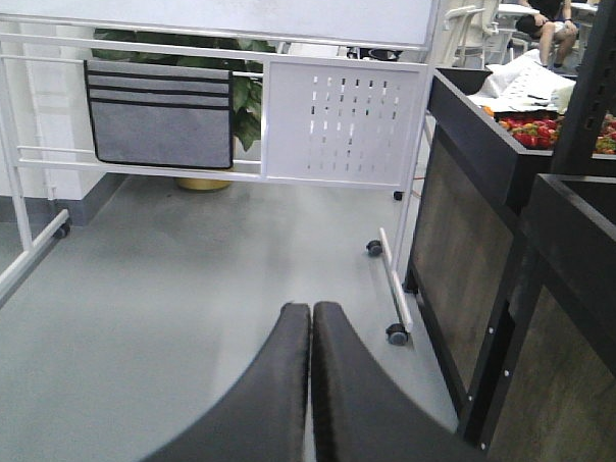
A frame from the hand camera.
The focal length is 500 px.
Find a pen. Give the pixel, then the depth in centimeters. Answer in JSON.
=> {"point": null, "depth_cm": null}
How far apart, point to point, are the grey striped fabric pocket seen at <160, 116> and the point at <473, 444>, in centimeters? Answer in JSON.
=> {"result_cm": 117}
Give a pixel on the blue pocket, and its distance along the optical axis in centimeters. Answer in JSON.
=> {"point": null, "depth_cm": null}
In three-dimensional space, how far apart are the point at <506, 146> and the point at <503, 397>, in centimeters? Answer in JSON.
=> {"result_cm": 46}
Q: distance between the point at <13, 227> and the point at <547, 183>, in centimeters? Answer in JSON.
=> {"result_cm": 197}
